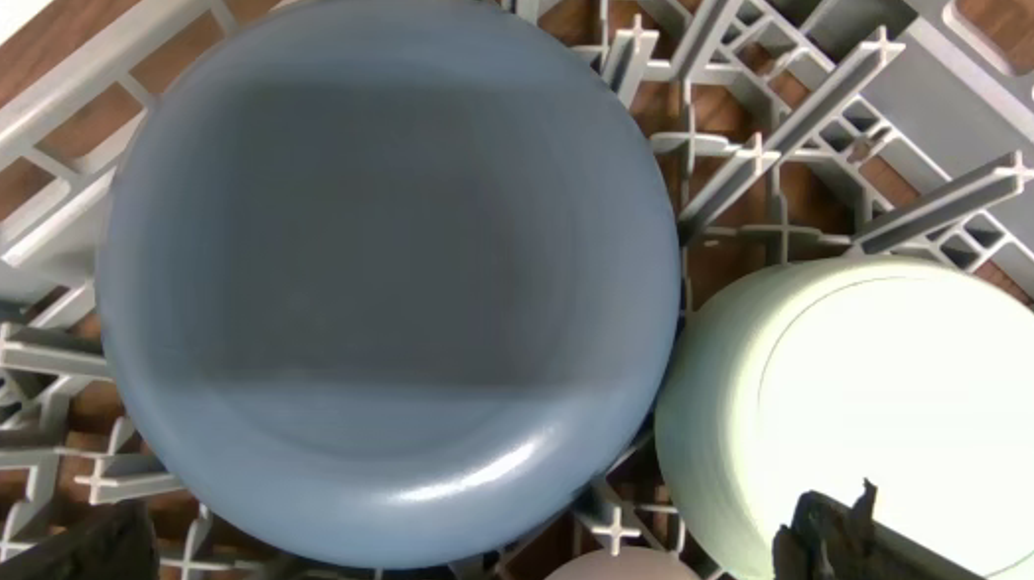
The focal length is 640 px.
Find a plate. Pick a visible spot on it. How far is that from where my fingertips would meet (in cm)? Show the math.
Where the fingertips would meet: pixel (456, 553), depth: about 9.5 cm
Plate: pixel (385, 263), depth: about 18.0 cm
Forward = object depth - fingertip depth = 18.0 - 9.5 = 8.5 cm
Right of the fingertips: about -2.0 cm
Down from the fingertips: about -5.0 cm
Distance = sqrt(forward^2 + right^2 + down^2) = sqrt(8.5^2 + (-2.0)^2 + (-5.0)^2) = 10.1 cm
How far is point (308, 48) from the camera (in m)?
0.189
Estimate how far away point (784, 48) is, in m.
0.278
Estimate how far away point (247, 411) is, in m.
0.179
